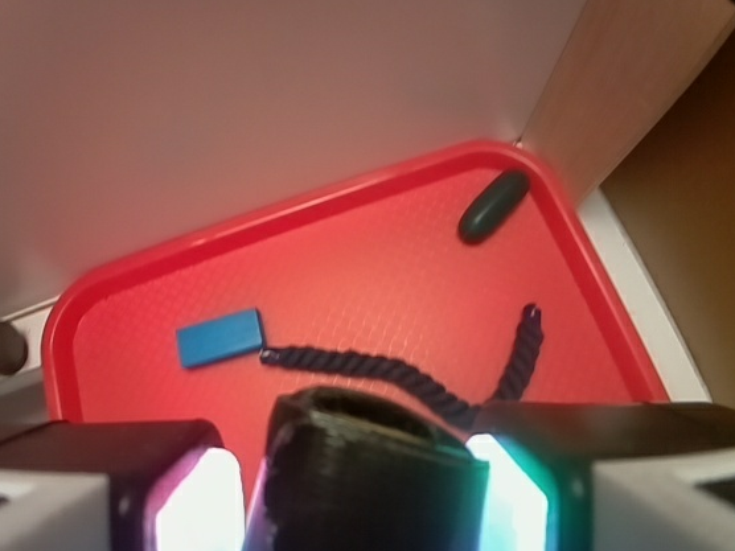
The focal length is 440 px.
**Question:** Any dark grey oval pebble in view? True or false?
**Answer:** True

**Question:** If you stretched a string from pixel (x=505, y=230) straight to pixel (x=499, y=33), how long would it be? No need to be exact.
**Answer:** Around 140 millimetres

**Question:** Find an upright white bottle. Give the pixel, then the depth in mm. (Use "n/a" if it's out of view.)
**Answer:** n/a

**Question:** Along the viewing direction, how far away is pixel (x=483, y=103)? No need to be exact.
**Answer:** Around 318 millimetres

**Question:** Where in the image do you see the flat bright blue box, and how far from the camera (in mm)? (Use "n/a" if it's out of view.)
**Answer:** (x=221, y=338), 308 millimetres

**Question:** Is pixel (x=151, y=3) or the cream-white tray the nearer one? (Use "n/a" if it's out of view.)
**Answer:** n/a

